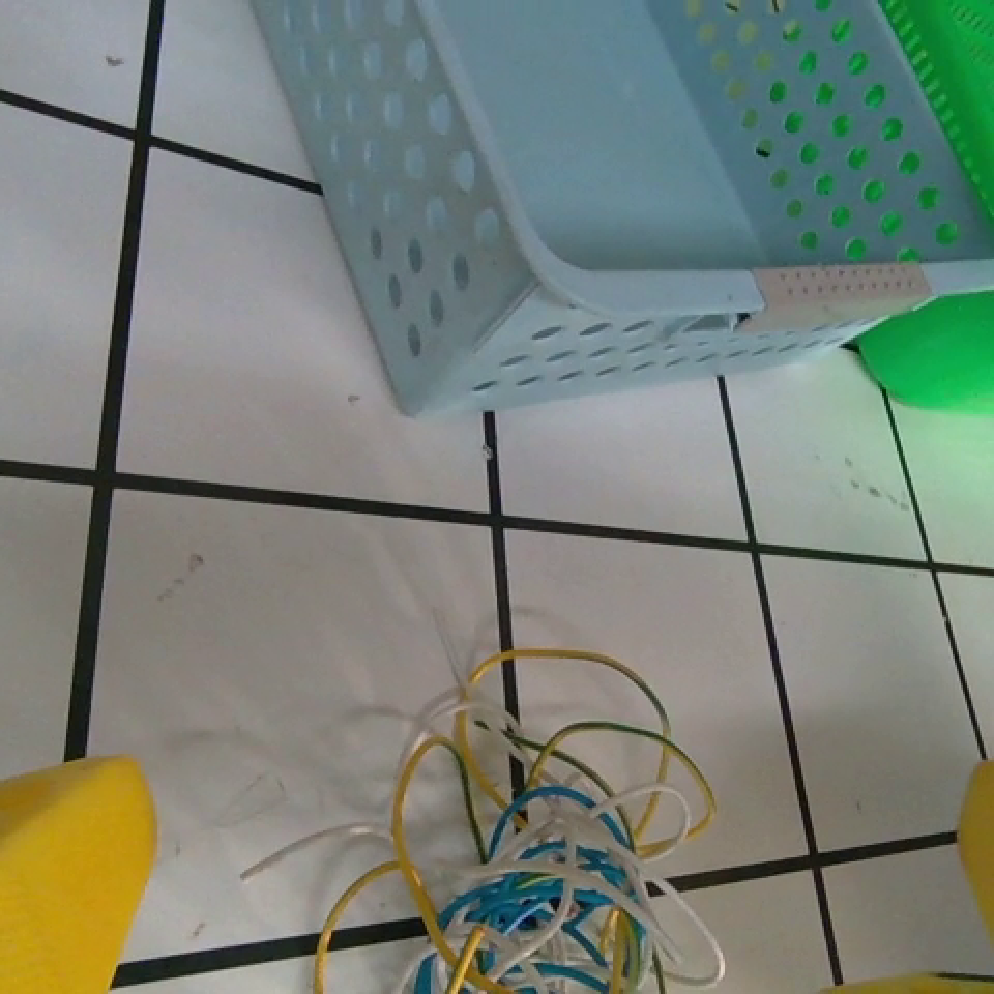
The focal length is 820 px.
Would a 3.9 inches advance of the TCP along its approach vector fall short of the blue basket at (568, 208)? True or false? true
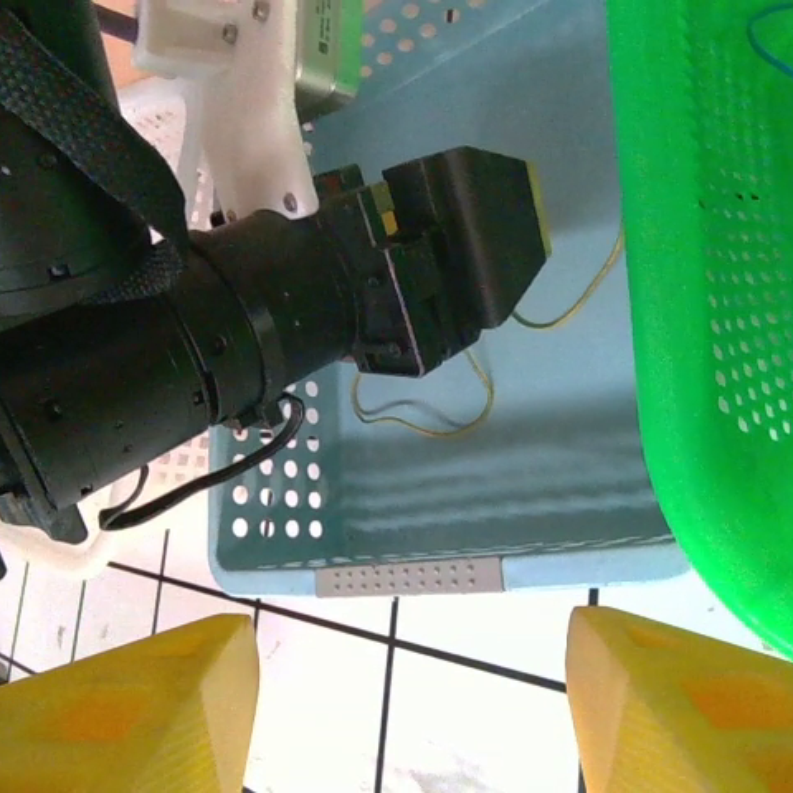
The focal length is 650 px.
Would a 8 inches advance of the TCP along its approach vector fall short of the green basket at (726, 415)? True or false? false
